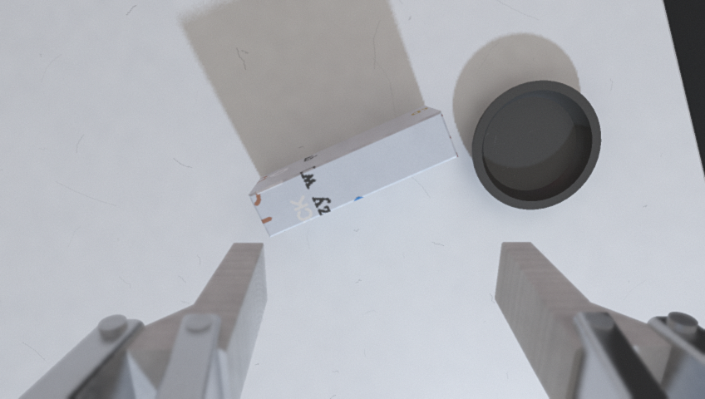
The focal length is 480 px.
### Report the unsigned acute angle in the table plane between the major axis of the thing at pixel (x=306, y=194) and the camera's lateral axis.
23 degrees

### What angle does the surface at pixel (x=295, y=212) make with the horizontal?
0 degrees

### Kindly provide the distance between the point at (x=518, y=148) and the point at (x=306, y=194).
10 centimeters

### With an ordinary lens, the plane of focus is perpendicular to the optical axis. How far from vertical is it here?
75 degrees

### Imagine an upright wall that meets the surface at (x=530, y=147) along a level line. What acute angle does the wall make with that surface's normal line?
0 degrees

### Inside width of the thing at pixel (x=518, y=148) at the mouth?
5 centimeters

